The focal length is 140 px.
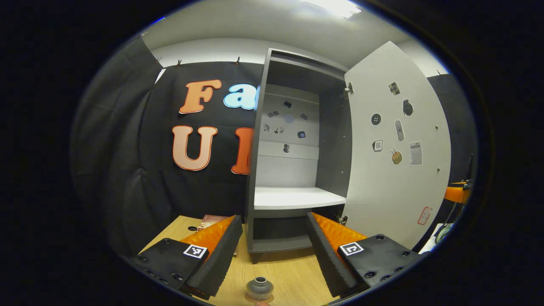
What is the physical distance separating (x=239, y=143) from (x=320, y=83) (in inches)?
23.42

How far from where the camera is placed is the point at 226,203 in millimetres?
771

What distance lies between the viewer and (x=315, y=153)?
2.312 feet

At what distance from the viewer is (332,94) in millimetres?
598

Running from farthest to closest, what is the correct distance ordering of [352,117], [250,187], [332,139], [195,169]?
1. [195,169]
2. [332,139]
3. [352,117]
4. [250,187]

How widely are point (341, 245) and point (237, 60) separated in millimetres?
1248

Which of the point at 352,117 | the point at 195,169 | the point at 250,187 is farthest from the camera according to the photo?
the point at 195,169

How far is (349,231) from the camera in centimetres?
8.7

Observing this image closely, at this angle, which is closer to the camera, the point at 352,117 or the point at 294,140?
the point at 352,117

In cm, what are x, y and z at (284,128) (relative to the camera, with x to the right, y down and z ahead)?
(7.6, -15.8, 70.4)

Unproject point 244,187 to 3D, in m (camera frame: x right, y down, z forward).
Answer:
(-0.159, 0.224, 0.783)

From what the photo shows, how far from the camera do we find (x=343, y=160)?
50.5 centimetres

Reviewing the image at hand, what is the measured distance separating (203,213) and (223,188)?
0.907 ft

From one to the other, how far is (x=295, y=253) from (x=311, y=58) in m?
1.00

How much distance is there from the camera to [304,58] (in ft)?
1.41

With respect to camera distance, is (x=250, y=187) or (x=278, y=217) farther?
(x=278, y=217)

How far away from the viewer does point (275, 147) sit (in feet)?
2.20

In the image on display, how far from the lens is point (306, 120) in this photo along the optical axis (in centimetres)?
73.0

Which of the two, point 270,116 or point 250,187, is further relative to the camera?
point 270,116

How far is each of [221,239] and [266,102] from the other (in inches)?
28.58

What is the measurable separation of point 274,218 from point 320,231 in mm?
617

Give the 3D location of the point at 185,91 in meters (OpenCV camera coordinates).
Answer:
(-0.616, -0.523, 0.741)

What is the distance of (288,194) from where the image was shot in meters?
0.52
